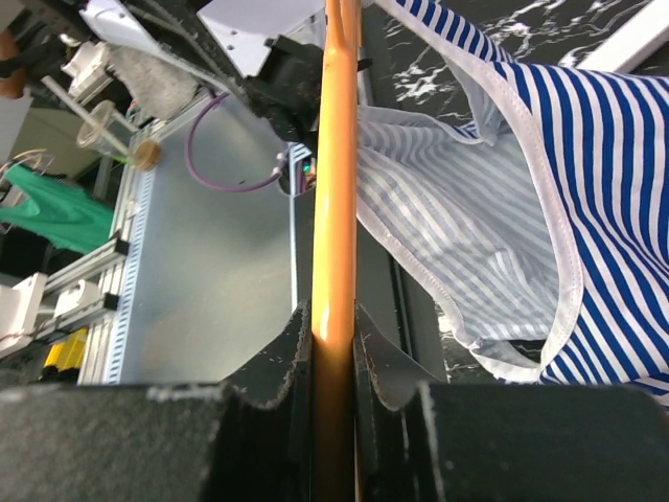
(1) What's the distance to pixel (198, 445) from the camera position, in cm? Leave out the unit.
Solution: 3.2
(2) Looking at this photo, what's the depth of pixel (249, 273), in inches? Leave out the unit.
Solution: 21.3
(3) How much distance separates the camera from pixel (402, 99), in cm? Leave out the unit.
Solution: 50.4
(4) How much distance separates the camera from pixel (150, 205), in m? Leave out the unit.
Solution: 0.764
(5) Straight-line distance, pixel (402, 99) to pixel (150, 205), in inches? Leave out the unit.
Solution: 20.3
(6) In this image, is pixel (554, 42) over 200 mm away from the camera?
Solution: Yes
